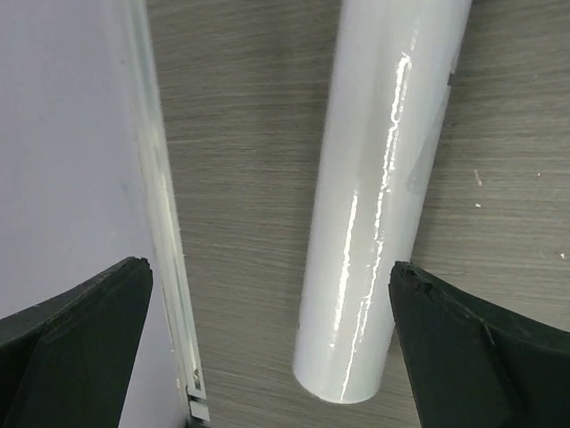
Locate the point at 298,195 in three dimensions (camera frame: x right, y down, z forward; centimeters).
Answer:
(1.0, -1.4, 31.2)

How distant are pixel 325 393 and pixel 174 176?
215 mm

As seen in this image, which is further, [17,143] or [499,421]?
[17,143]

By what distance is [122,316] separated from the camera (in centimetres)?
12.0

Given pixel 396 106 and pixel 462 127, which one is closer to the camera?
pixel 396 106

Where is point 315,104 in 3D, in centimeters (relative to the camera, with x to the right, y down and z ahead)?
(2.1, -7.6, 28.7)

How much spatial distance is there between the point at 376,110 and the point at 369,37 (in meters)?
0.035

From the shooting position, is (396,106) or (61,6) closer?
(396,106)

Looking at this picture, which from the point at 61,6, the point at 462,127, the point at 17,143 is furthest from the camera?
the point at 61,6

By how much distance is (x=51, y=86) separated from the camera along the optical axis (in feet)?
1.097

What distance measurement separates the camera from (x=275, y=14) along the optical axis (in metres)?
0.281

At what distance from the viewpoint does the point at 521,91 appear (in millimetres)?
233

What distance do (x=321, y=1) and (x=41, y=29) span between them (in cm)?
22.6

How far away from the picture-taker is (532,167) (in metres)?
0.240

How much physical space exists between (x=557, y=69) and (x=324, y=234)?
155 mm

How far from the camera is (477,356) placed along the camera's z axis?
0.085 m

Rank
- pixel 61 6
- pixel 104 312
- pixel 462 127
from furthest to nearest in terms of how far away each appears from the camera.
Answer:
pixel 61 6
pixel 462 127
pixel 104 312

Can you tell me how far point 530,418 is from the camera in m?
0.069

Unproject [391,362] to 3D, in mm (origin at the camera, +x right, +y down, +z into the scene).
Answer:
(82, 114, 317)

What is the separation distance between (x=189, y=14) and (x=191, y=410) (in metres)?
0.413

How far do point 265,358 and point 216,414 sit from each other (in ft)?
0.355

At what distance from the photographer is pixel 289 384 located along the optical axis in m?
0.368

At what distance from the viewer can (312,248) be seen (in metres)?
0.257
